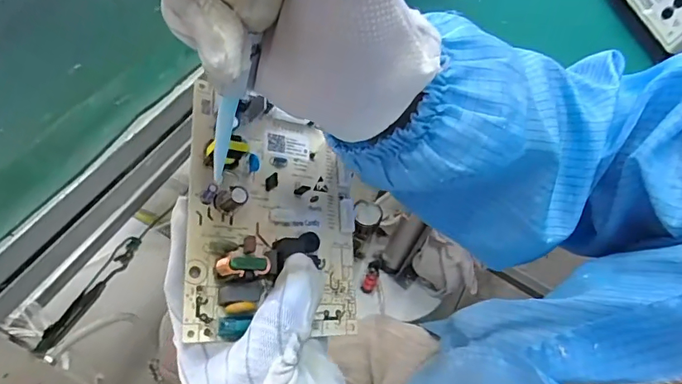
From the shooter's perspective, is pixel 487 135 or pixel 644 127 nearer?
pixel 487 135

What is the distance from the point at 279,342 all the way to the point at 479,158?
0.120 m

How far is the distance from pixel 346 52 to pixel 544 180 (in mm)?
156

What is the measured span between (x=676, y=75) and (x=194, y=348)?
284 mm

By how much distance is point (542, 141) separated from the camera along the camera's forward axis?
24.7 cm

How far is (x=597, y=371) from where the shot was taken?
0.753 feet

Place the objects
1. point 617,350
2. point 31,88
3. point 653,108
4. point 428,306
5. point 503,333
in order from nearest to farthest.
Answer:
point 617,350, point 653,108, point 503,333, point 31,88, point 428,306

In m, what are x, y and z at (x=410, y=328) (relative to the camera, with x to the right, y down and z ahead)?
(0.084, 0.165, 0.566)

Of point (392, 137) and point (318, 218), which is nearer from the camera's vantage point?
point (392, 137)

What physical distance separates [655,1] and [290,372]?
63.3 cm

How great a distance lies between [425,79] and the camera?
0.184 m

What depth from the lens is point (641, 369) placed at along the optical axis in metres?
0.215

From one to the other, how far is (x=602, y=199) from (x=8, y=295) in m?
0.403

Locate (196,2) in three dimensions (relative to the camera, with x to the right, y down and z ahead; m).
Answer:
(-0.046, -0.061, 0.149)

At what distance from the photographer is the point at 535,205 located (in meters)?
0.274

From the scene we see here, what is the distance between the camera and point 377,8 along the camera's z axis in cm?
15.6

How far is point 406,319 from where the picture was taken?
0.664 m

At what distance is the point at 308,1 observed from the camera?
15.6cm

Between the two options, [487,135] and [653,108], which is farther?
[653,108]

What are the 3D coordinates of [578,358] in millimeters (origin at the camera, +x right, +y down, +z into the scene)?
(122, 86, 240)

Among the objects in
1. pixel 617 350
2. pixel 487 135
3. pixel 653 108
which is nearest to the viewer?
pixel 487 135

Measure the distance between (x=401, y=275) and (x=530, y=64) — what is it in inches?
17.63

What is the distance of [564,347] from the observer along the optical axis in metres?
0.248
